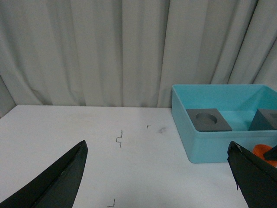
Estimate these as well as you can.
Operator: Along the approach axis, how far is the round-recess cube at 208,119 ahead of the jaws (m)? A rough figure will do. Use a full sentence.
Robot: The approach depth from the fingertips to the round-recess cube at 208,119 is about 0.28 meters.
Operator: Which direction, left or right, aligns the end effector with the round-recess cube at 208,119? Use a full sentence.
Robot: Relative to my fingers, the round-recess cube at 208,119 is on my right.
